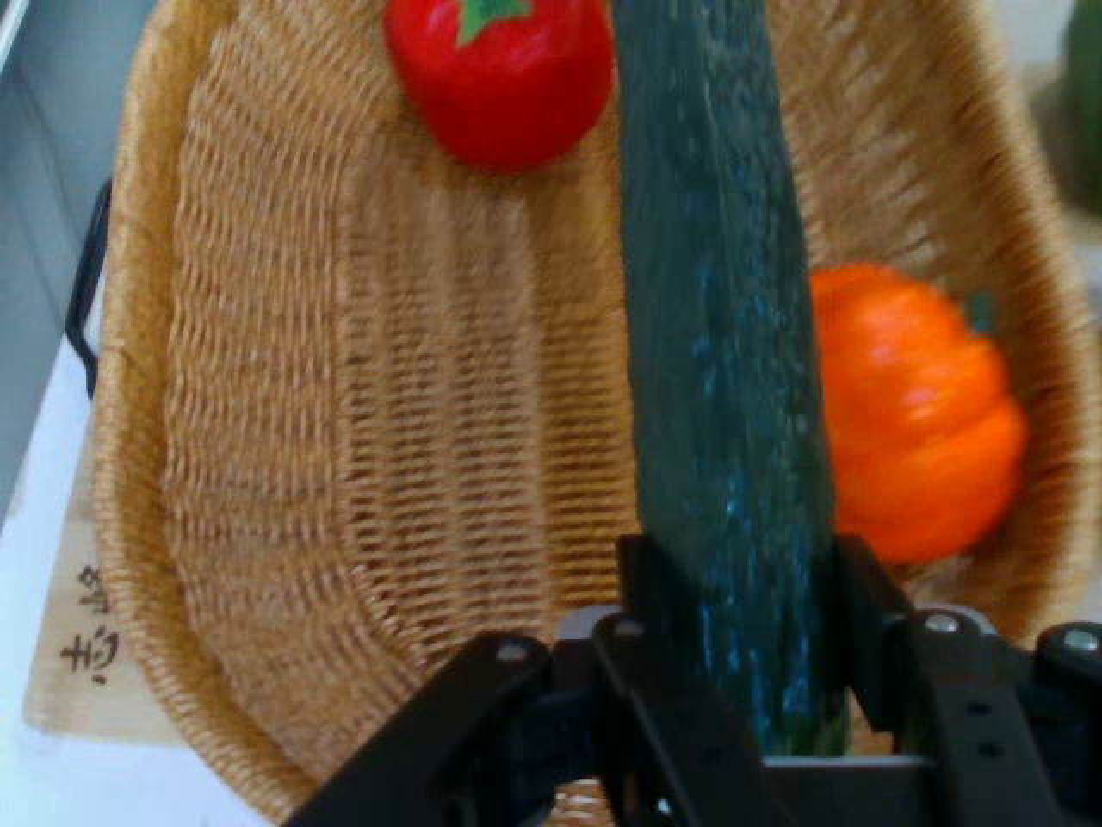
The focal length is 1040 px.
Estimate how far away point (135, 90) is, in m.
0.314
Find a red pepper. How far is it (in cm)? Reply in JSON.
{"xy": [501, 71], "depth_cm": 32.6}
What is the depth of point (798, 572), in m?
0.158
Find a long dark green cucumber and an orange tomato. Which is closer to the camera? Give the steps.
Long dark green cucumber: at (715, 345), depth: about 16.2 cm
Orange tomato: at (913, 416), depth: about 25.5 cm
Depths: 16.2 < 25.5
Closer: long dark green cucumber
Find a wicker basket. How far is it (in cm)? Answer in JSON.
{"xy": [260, 433], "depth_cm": 32.9}
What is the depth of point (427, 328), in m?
0.355
